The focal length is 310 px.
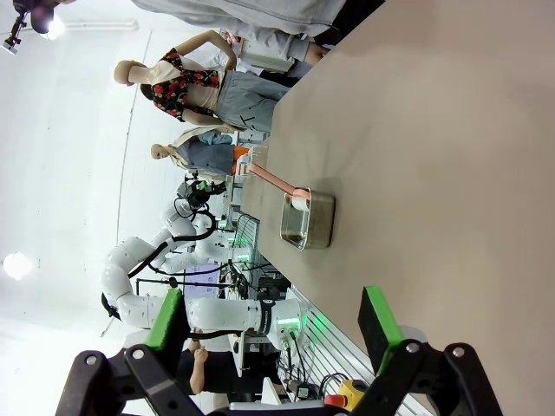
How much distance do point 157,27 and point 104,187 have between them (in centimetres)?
291.2

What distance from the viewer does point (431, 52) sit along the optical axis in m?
0.351

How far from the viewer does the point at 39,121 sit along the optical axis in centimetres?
404.1

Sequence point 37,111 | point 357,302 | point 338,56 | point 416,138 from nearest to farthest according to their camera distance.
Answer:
point 416,138
point 357,302
point 338,56
point 37,111

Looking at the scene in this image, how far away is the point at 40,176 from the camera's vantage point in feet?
13.603

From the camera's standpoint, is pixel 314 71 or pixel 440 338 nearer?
pixel 440 338

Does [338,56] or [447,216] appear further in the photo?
[338,56]

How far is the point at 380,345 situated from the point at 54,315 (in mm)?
5686

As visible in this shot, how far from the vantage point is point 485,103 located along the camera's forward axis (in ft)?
0.885

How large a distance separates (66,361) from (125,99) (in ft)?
13.279

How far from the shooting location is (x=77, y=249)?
4457 mm

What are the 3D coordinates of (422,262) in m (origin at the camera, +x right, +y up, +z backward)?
(0.176, -0.060, -0.354)

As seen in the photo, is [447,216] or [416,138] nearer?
[447,216]

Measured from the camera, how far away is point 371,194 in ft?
1.601

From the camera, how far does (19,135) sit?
12.874 feet

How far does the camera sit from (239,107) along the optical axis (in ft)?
5.379

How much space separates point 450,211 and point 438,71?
0.597 ft

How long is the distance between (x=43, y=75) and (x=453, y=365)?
613.7 centimetres

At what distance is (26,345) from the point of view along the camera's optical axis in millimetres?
3021

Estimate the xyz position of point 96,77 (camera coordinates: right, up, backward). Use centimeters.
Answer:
(-302.9, 226.8, -430.0)

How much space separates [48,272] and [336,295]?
5522 mm

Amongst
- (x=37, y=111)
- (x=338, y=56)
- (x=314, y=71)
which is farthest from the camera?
(x=37, y=111)

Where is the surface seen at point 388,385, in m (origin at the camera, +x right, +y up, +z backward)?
(0.031, -0.048, -0.075)
